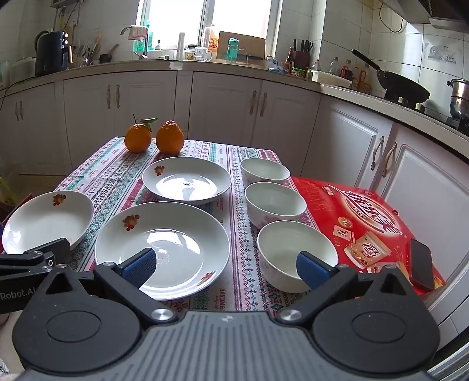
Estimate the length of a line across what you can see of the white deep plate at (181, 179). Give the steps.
Real span ≈ 17.9 cm
Edges: (143, 172), (229, 187)
Span in the image = √((229 - 143)² + (187 - 172)²) = 87 px
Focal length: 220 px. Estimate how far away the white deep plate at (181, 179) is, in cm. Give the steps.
Distance from the camera = focal length × real span / span in the image = 220 × 17.9 / 87 = 45.3 cm
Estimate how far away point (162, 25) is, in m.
1.24
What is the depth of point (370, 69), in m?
1.14
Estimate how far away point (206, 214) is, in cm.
33.3
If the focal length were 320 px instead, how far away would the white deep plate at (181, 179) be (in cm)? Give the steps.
Distance from the camera = focal length × real span / span in the image = 320 × 17.9 / 87 = 65.8 cm
